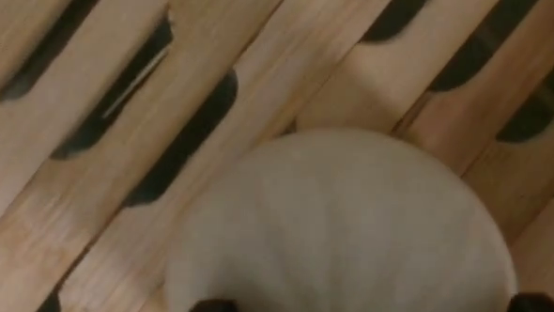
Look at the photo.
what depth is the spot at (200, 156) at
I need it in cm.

Approx. 15.2 cm.

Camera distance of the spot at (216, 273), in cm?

Approx. 11.9 cm.

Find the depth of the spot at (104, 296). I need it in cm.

Approx. 15.8 cm.

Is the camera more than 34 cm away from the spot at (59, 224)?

Nope.

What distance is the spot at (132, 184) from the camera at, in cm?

Approx. 15.5 cm.

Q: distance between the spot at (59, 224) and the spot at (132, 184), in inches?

Approx. 0.6 in.

